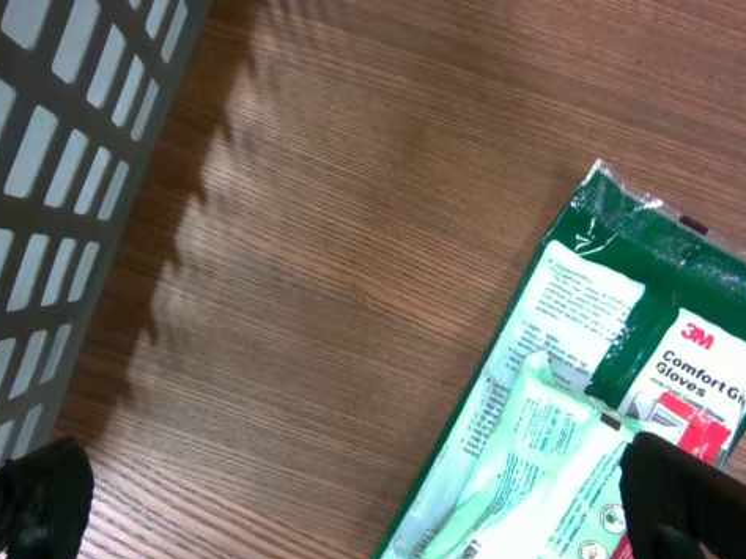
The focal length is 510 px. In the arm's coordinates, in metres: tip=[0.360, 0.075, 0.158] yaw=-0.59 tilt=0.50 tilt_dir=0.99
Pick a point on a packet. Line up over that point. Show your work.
Packet: pixel (661, 314)
Spot straight below the gripper: (356, 363)
Error right in the image ≈ 0.152 m
Error up in the image ≈ 0.027 m
Image right, in the arm's axes = (cos(yaw), sin(yaw)) = (cos(-0.59), sin(-0.59)) = (0.831, -0.556)
Image up, in the arm's axes = (-sin(yaw), cos(yaw)) = (0.556, 0.831)
Move = error right · image right + error up · image up = 0.152 · (0.831, -0.556) + 0.027 · (0.556, 0.831) = (0.141, -0.062) m
Target = tip + move = (0.360, 0.075) + (0.141, -0.062) = (0.501, 0.013) m
Length of the move = √(0.141² + (-0.062)²) = 0.154 m
Lined up already (within 0.02 m)? 0.154 ≥ 0.02, so no
